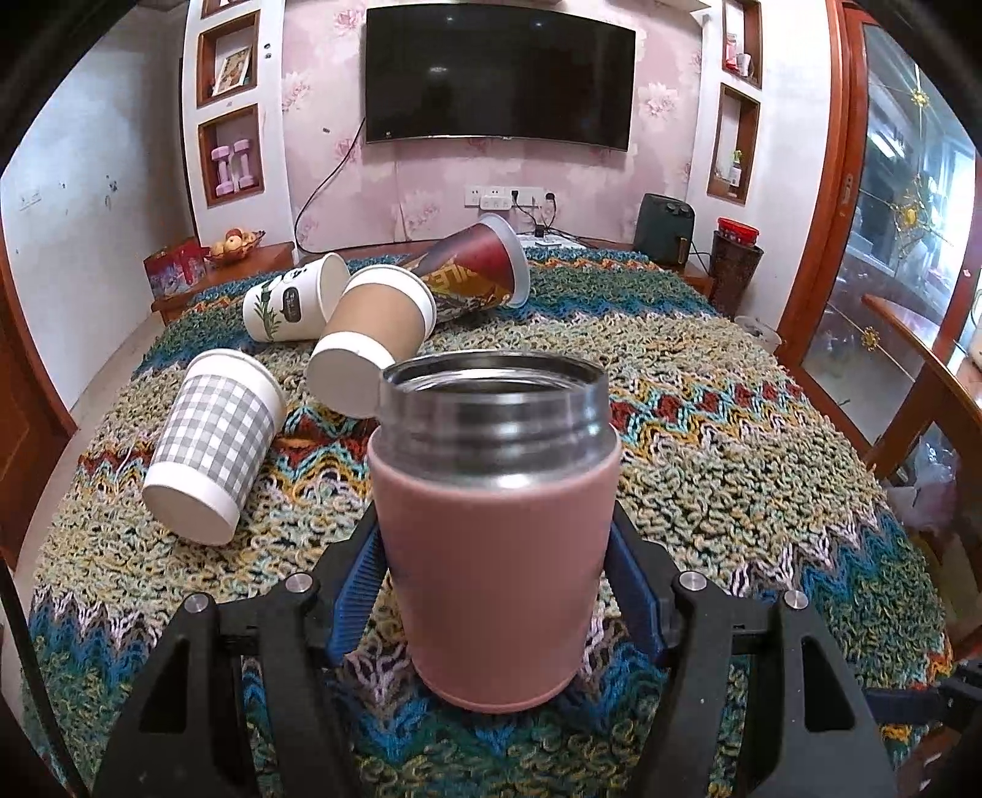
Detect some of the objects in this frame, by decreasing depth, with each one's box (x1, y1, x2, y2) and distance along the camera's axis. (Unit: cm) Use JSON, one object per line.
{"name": "dark green speaker", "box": [633, 193, 695, 268], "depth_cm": 131.9}
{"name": "brown trash bin", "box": [709, 230, 764, 320], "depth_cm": 131.6}
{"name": "fruit basket", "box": [207, 228, 265, 268], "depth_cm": 101.7}
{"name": "pink dumbbell", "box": [211, 146, 234, 197], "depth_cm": 93.0}
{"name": "dark red paper cup", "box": [400, 214, 530, 323], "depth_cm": 27.8}
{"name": "white leaf-print paper cup", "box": [242, 253, 350, 343], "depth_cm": 25.3}
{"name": "brown paper cup", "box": [306, 265, 436, 418], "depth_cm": 20.5}
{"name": "gray checkered paper cup", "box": [142, 349, 286, 545], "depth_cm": 13.6}

